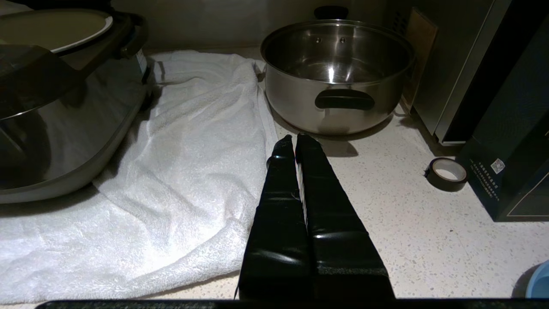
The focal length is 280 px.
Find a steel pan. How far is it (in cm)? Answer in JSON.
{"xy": [336, 73], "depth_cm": 56.1}
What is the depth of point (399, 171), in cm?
41.6
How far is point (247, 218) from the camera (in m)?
0.325
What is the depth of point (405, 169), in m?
0.417
